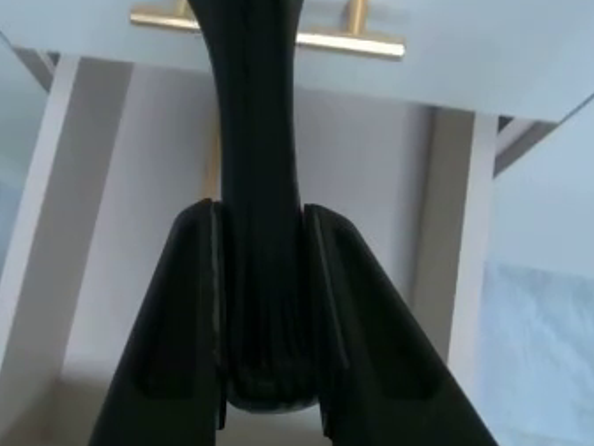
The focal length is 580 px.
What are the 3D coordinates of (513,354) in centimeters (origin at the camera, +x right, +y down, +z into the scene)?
(32.8, 20.3, 93.7)

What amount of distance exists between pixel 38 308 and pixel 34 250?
2.16 inches

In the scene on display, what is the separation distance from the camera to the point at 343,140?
0.619 meters

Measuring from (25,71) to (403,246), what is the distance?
0.385m

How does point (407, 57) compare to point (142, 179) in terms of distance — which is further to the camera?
point (142, 179)

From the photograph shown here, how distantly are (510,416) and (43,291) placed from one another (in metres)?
0.737

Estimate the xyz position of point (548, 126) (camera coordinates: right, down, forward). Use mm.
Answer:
(195, -75, 487)

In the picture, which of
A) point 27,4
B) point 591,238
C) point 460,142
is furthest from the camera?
point 591,238

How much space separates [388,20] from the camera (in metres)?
0.358

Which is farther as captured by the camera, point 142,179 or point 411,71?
point 142,179

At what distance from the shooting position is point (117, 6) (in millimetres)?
360

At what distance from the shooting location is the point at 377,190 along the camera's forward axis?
1.998 feet

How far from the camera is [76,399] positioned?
53.8 cm

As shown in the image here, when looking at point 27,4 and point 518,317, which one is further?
point 518,317

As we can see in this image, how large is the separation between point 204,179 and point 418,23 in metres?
0.297

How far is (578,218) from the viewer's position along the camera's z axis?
0.719 m

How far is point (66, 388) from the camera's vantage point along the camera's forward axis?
53.8 cm

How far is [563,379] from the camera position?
93.2 centimetres

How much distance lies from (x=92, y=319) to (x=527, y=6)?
446 mm

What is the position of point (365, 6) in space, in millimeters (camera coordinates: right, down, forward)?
(38, -124, 343)

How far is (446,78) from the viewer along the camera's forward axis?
1.390ft

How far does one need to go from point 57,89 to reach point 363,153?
30.9 cm

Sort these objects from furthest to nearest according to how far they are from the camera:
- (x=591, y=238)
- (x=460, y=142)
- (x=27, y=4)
(x=591, y=238)
(x=460, y=142)
(x=27, y=4)
